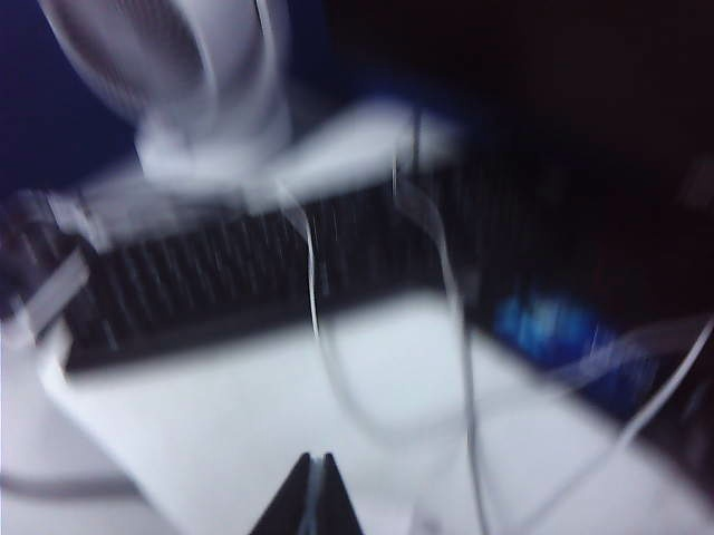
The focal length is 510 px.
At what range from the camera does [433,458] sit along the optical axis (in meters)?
0.363

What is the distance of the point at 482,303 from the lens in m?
0.429

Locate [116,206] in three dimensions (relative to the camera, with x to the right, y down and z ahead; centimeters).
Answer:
(-28.0, -6.7, 57.8)

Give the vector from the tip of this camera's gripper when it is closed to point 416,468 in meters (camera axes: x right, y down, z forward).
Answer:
(0.047, 0.106, 0.264)

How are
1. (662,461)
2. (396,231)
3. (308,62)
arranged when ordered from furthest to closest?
1. (308,62)
2. (396,231)
3. (662,461)

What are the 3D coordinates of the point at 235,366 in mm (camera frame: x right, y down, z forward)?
(-110, 87, 439)

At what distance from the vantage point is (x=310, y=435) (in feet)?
1.272

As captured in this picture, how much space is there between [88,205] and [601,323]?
550 millimetres

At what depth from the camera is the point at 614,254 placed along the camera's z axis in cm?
42.6

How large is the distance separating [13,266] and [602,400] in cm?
55.8

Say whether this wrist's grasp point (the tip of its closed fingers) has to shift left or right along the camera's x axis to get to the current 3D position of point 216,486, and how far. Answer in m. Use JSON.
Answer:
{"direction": "left", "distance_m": 0.098}

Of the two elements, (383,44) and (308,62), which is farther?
(308,62)

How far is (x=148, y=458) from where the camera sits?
393 mm

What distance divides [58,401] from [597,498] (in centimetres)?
42.9

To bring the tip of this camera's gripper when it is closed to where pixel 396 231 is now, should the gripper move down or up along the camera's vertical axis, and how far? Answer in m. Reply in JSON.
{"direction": "up", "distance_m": 0.070}

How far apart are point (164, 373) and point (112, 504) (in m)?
0.106

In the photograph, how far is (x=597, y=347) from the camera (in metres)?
0.390

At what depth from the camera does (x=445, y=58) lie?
0.390m

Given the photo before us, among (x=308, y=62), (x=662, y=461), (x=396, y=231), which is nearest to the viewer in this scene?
(x=662, y=461)

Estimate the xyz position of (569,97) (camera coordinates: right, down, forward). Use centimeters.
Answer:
(13.3, -10.9, 33.0)

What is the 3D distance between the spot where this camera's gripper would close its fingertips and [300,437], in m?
0.309

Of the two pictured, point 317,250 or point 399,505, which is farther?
point 317,250

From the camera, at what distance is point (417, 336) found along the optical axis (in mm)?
434

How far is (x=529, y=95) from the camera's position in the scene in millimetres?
353

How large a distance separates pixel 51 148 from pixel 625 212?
0.612 meters

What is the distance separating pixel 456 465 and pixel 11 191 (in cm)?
56.8

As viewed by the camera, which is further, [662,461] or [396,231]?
[396,231]
